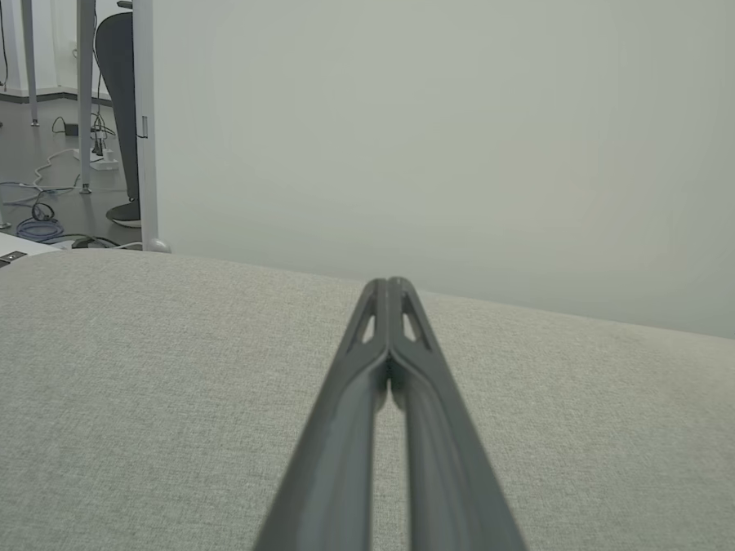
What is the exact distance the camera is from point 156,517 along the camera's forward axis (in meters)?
0.21

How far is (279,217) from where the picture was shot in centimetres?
69.4

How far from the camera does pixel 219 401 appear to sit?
280 mm

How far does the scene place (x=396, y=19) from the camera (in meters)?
0.54

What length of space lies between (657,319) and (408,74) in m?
0.67

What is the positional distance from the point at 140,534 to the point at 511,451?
233mm

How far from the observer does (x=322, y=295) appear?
43.5 cm

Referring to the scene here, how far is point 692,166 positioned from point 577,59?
272 millimetres

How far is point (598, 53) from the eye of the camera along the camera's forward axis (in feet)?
1.80

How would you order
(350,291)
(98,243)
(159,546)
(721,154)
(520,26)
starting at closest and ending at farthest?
(159,546) → (350,291) → (520,26) → (721,154) → (98,243)

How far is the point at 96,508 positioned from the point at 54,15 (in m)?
3.44

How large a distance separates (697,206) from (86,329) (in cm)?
87.6

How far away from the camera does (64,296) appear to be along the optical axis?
0.36 meters

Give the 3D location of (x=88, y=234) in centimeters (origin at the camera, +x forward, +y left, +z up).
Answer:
(119.5, 84.4, 12.4)

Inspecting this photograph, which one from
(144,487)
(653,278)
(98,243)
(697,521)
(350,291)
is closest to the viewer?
(144,487)

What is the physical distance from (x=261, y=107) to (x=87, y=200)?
45.75 inches

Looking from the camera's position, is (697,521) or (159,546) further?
(697,521)

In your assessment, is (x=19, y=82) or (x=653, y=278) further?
(x=19, y=82)

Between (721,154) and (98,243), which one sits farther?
(98,243)

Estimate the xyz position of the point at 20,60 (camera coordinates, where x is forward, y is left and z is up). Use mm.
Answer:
(2297, 2106, 1301)

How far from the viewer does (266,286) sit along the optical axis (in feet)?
1.42

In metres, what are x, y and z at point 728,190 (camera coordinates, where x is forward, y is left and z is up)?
(0.639, -0.608, 0.143)

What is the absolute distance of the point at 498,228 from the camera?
0.69m
